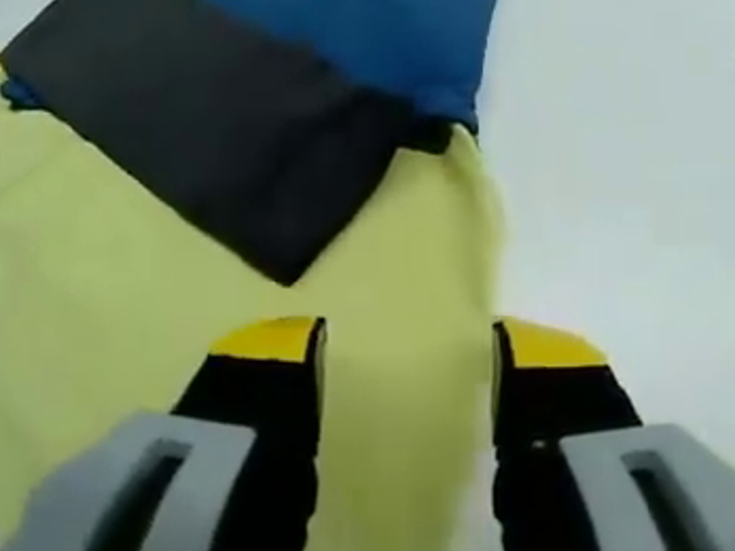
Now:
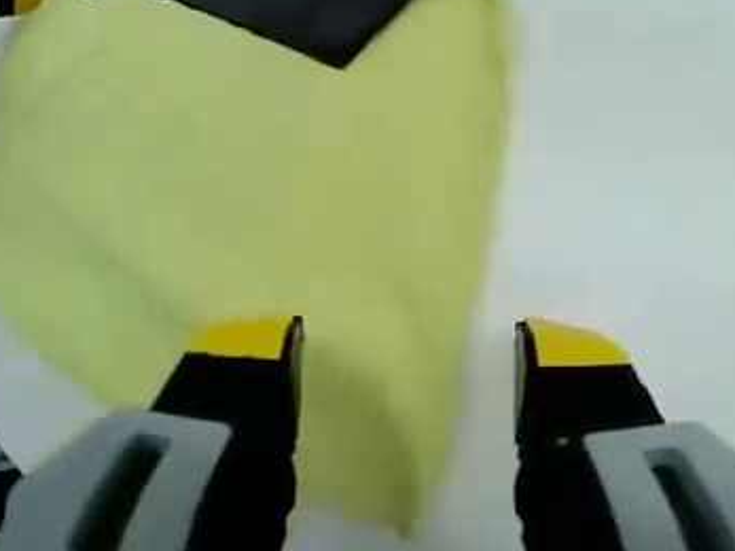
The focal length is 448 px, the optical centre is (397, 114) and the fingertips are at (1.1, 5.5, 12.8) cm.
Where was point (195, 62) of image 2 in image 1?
[116, 233]
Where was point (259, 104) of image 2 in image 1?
[186, 307]
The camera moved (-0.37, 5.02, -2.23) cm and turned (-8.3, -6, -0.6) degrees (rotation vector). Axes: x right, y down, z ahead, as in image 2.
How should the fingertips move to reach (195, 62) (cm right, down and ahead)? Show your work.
Same point in image 1: (116, 233)
Lens distortion: too large to triangulate
Estimated depth ≈ 20.4 cm
Right of the camera ≈ -9.9 cm
Down from the camera ≈ -2.6 cm
Offset = (right, down, depth) - fingertips = (-9.9, -2.6, 20.4) - (1.1, 5.5, 12.8) = (-11.0, -8.1, 7.6) cm
Between the fingers? no
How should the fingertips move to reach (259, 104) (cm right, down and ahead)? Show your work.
Same point in image 1: (186, 307)
Lens distortion: too large to triangulate
Estimated depth ≈ 18.4 cm
Right of the camera ≈ -5.9 cm
Down from the camera ≈ -0.4 cm
Offset = (right, down, depth) - fingertips = (-5.9, -0.4, 18.4) - (1.1, 5.5, 12.8) = (-7.0, -5.9, 5.6) cm
Between the fingers? no
